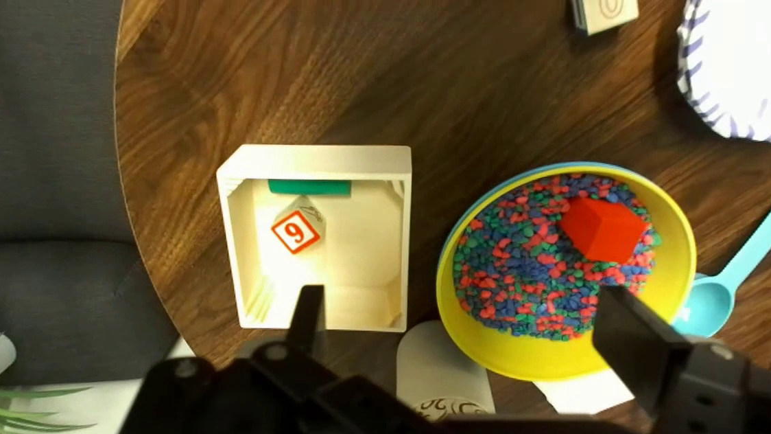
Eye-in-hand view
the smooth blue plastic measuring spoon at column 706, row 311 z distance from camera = 16.3 inches
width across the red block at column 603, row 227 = 1.8 inches
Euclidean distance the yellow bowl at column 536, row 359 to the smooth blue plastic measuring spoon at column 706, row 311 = 5.9 inches
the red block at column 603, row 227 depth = 12.1 inches
